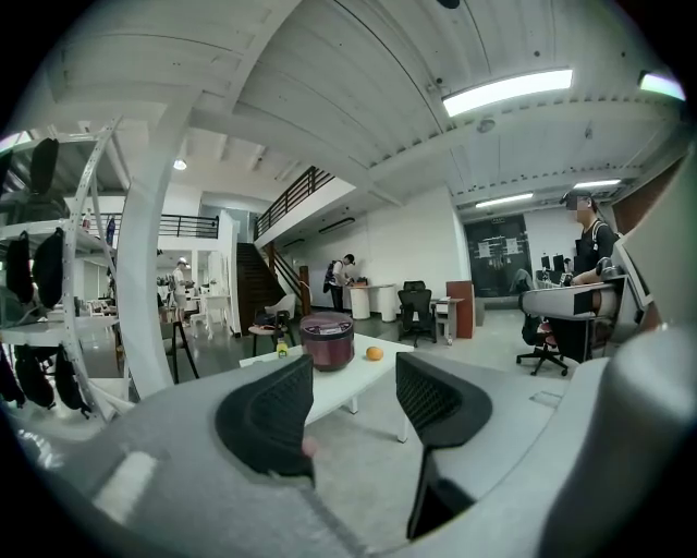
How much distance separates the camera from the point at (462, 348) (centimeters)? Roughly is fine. 211
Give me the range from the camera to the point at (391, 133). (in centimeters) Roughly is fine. 161
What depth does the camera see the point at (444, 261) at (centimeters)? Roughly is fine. 282
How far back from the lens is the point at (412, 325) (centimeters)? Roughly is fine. 260
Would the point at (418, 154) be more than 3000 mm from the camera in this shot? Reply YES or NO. NO.
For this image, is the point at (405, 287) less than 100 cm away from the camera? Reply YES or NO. NO.
